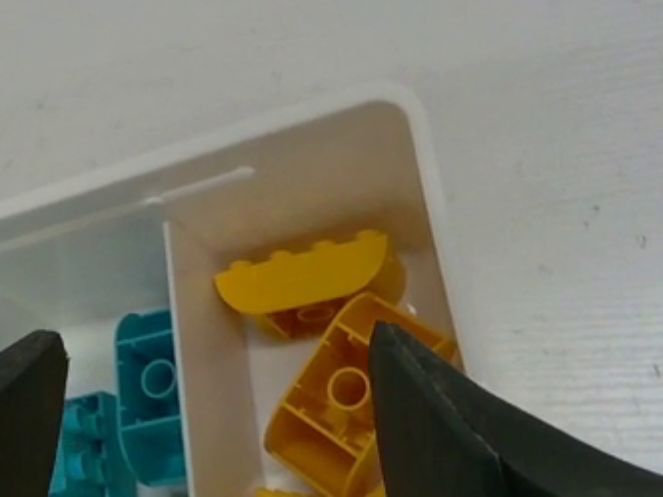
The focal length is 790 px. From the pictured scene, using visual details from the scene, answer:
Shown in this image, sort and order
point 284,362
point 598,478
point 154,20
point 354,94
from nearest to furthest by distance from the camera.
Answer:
point 598,478 → point 354,94 → point 284,362 → point 154,20

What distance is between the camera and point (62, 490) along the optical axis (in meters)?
0.253

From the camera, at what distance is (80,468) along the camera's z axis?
0.259 meters

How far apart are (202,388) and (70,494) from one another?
0.061m

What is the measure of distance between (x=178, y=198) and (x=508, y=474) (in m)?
0.181

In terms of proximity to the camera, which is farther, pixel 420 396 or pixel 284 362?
pixel 284 362

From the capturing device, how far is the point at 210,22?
37.4 centimetres

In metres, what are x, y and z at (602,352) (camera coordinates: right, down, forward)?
(0.089, 0.035, 0.274)

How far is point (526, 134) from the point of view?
30.9 cm

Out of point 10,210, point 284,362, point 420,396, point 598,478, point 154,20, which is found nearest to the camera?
point 598,478

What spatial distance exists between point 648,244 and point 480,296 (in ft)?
0.192

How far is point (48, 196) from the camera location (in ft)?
0.809

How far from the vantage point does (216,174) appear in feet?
0.787

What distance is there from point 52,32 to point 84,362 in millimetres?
186

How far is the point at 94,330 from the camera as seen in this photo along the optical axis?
12.78 inches

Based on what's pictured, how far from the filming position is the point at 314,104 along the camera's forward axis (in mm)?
229

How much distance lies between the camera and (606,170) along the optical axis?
0.970ft

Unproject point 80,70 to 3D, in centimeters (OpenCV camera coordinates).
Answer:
(-12.7, -9.0, 38.7)

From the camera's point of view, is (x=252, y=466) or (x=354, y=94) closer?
(x=354, y=94)

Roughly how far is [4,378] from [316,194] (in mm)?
153

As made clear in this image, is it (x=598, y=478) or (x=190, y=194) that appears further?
(x=190, y=194)

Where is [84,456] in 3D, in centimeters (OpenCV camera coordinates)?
(-8.5, 7.2, 26.4)
